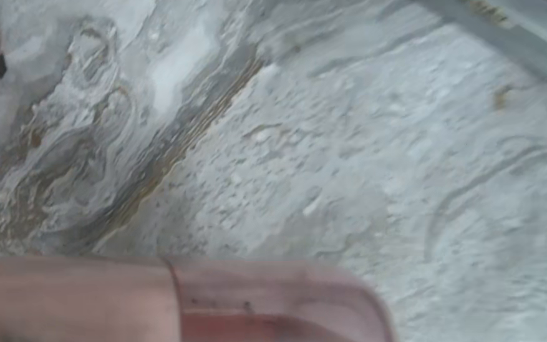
1. Give me the depth of the point at (68,188). Measure in centimetres. Leave out the unit.
14.7
2. Give me the depth of the point at (75,112). Measure in centimetres. Leave out the unit.
15.4
3. Give me the depth of the point at (221,234). Measure in centimetres. Leave out the unit.
15.3
4. Give me the depth of the point at (242,107). Measure in centimetres. Leave out the unit.
16.5
5. Give me the depth of the point at (451,269). Measure in centimetres. Leave out the unit.
16.2
6. Give me the depth of the point at (130,295). Measure in centimetres. Leave out the unit.
5.6
7. Estimate depth: the point at (112,73). Measure in centimetres. Leave out the unit.
16.0
8. Work out how far the point at (130,295) is from the point at (221,234). Measure in centimetres. Leave out the unit.
9.7
